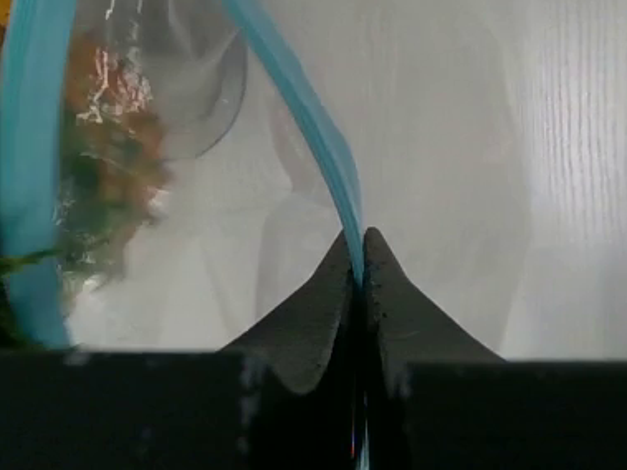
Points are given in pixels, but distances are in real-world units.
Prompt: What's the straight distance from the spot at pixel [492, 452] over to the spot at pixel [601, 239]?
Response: 38.2cm.

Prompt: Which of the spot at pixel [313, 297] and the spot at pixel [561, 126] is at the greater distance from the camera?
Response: The spot at pixel [561, 126].

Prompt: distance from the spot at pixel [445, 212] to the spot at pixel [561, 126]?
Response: 8.5cm.

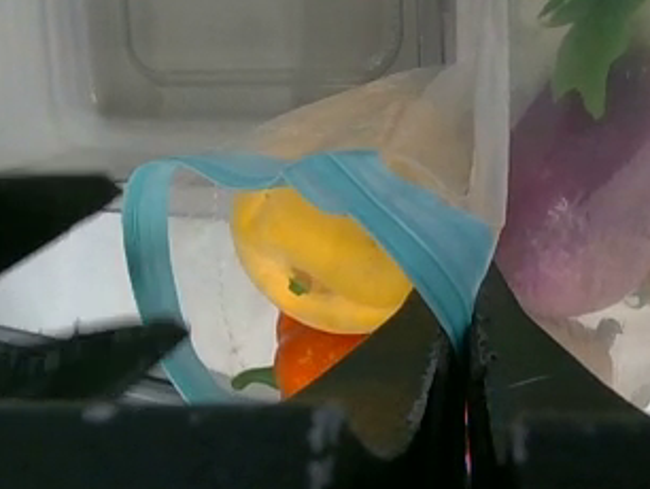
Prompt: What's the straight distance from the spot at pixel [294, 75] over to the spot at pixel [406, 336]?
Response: 40.2cm.

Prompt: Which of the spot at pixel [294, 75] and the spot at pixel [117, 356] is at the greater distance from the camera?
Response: The spot at pixel [294, 75].

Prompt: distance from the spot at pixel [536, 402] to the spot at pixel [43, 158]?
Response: 53.8cm.

